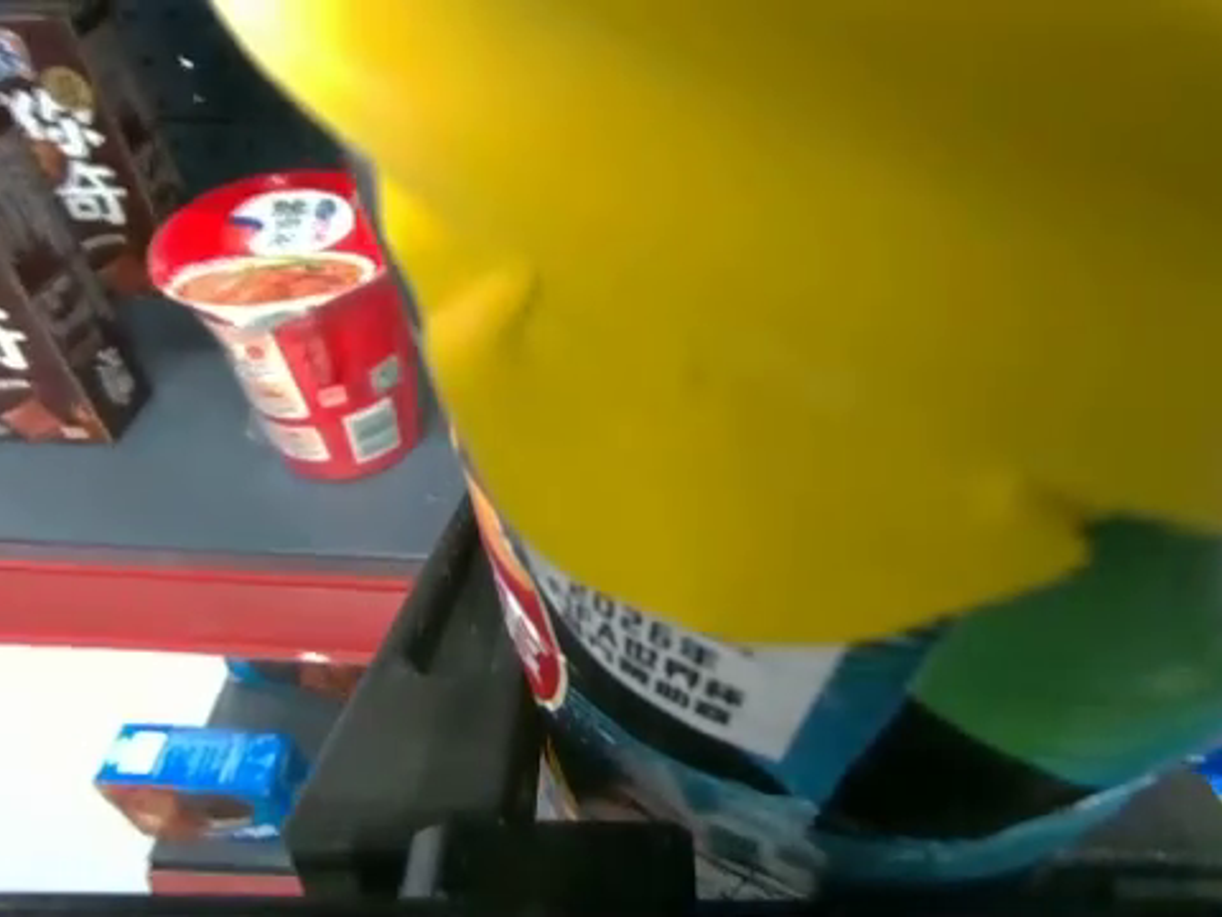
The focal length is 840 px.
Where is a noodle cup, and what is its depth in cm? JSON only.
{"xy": [266, 253], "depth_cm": 30.8}
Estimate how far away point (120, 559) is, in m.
0.340
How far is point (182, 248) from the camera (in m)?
0.309
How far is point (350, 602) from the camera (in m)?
0.341
